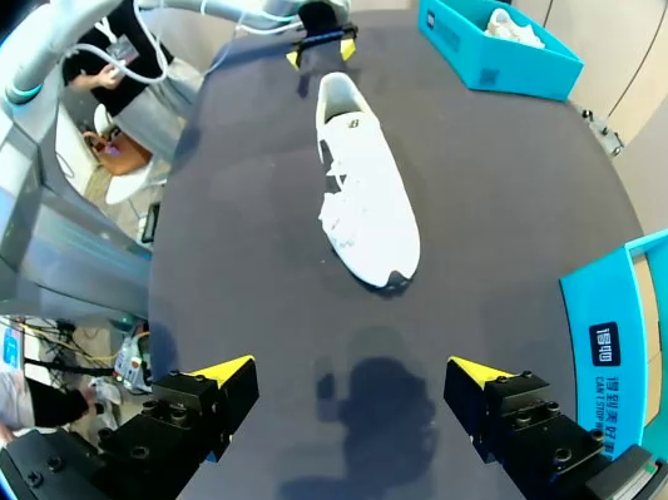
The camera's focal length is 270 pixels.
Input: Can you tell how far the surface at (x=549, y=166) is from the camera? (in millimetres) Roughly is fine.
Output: It's about 338 mm away.
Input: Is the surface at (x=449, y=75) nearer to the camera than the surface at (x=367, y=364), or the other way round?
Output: Closer: the surface at (x=367, y=364)
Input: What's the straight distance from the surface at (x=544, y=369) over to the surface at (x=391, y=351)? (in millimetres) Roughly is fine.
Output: My estimate is 219 mm.
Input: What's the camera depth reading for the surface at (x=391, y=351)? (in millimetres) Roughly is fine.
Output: It's about 289 mm away.
